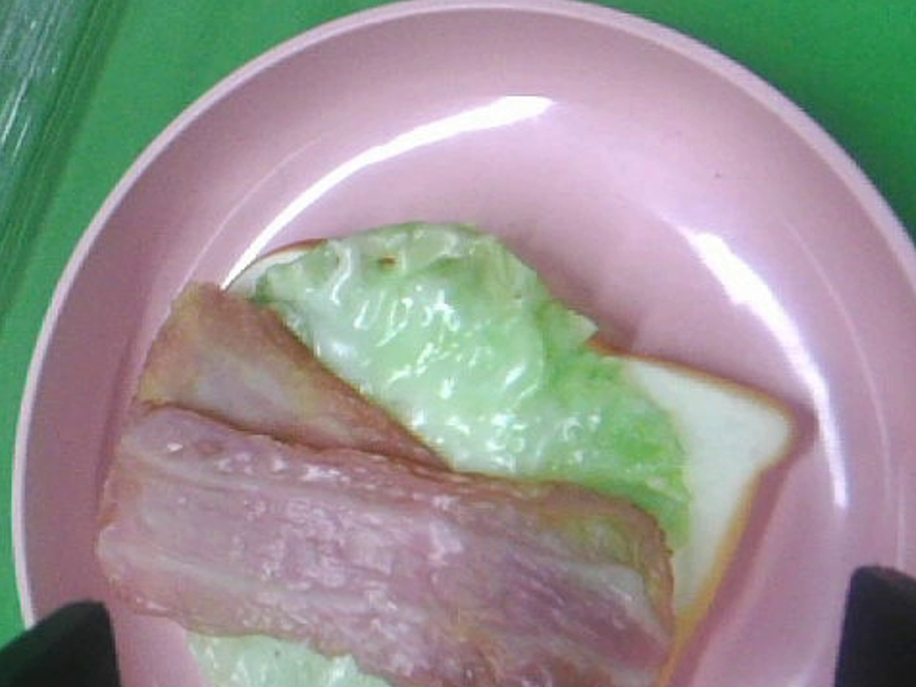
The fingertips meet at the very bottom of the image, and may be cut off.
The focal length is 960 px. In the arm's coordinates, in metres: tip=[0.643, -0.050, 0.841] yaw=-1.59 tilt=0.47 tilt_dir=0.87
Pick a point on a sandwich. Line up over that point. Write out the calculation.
Sandwich: pixel (480, 362)
Going straight down, the gripper lands at: (584, 545)
Offset right in the image ≈ -0.026 m
Offset up in the image ≈ 0.035 m
Image right, in the arm's axes = (cos(yaw), sin(yaw)) = (cos(-1.59), sin(-1.59)) = (-0.019, -1.000)
Image up, in the arm's axes = (-sin(yaw), cos(yaw)) = (1.000, -0.019)
Move = offset right × image right + offset up × image up = -0.026 × (-0.019, -1.000) + 0.035 × (1.000, -0.019) = (0.035, 0.025) m
Goal = tip + move = (0.643, -0.050) + (0.035, 0.025) = (0.678, -0.025) m
Length of the move = √(0.035² + 0.025²) = 0.043 m
Lined up before the move (within 0.02 m)? 0.043 ≥ 0.02, so no
